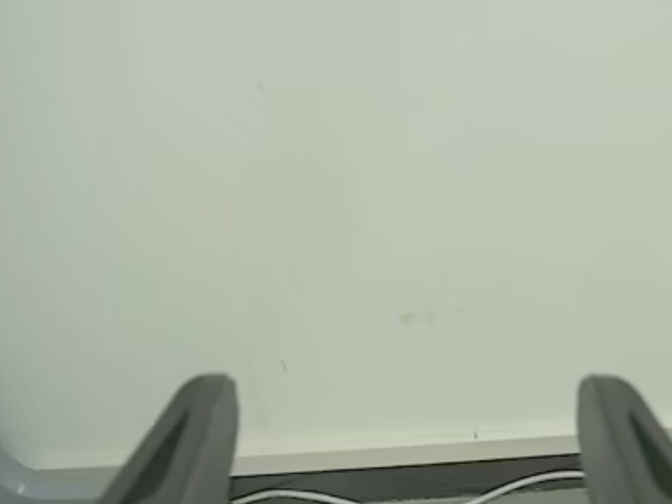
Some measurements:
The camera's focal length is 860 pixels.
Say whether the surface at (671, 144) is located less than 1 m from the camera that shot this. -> yep
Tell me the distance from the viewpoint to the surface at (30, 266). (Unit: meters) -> around 0.652 m
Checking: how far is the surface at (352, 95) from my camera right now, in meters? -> around 0.610 m
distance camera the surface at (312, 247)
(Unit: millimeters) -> around 654 mm
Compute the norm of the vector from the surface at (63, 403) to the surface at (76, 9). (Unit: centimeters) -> around 30.9 cm
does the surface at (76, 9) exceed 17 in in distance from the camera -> yep
